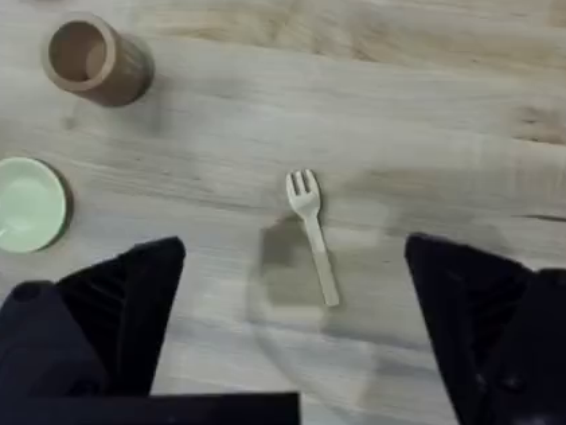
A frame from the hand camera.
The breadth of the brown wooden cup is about 5.3 centimetres.
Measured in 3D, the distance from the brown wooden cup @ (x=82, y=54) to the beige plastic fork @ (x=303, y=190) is 20.1 centimetres.
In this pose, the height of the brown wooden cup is 5.9 centimetres.
